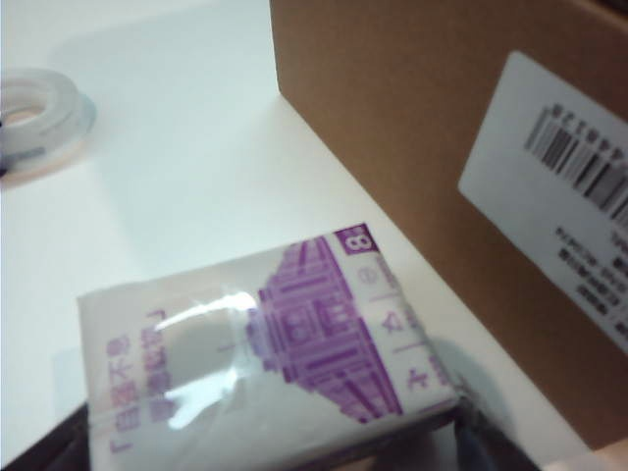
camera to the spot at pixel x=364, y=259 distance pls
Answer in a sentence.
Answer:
The depth is 100 millimeters.
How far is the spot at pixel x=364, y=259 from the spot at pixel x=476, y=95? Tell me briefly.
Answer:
approx 44 millimeters
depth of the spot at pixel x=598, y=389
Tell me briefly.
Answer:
Around 105 millimeters.
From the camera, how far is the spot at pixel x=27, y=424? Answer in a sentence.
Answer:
It's roughly 115 millimeters from the lens.
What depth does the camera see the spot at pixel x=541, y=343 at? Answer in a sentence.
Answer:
It's about 116 millimeters away.
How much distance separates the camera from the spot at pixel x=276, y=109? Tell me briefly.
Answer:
192 millimeters from the camera.
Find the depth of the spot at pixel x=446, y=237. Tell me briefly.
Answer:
Roughly 132 millimeters from the viewpoint.
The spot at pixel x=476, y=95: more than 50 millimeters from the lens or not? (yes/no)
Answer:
Yes
